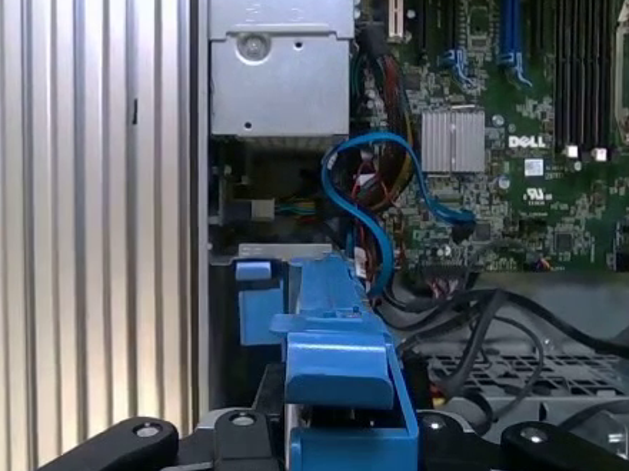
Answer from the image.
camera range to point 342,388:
11.6 cm.
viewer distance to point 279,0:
24.8 cm.
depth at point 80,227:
40.9 cm.
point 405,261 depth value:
40.9 cm.
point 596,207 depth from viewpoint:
41.7 cm.
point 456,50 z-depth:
39.2 cm.
